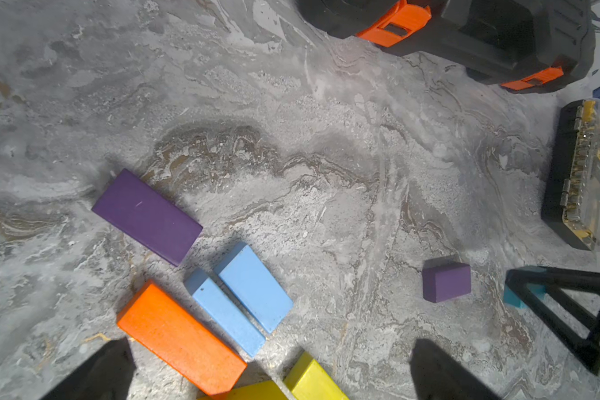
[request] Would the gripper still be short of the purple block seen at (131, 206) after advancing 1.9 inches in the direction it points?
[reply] yep
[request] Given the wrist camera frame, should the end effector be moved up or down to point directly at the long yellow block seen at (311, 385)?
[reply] down
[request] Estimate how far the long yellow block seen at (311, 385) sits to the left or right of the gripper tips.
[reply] 1.2 inches to the right
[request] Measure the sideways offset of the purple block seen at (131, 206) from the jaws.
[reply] 3.3 inches to the left
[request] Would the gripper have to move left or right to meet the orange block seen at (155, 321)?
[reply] left
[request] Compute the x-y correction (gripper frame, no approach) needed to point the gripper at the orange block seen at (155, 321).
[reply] 2.8 inches to the left / 2.4 inches down
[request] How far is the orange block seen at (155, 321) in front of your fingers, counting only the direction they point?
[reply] 2.6 inches
